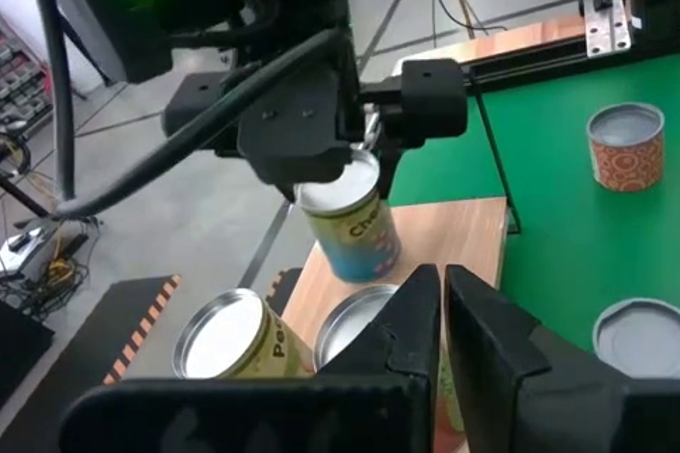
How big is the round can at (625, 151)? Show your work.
Real size ≈ 8.0 cm
Edges: (625, 104), (625, 190)
Size in pixels = 190 - 104 = 86 px
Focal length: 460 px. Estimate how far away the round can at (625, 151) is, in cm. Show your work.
Distance from the camera = focal length · real size / size in pixels = 460 · 8.0 / 86 = 42.8 cm
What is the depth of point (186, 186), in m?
2.768
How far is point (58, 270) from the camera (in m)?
2.558
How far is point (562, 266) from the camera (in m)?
0.398
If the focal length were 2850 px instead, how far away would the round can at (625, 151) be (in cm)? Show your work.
Distance from the camera = focal length · real size / size in pixels = 2850 · 8.0 / 86 = 265.1 cm
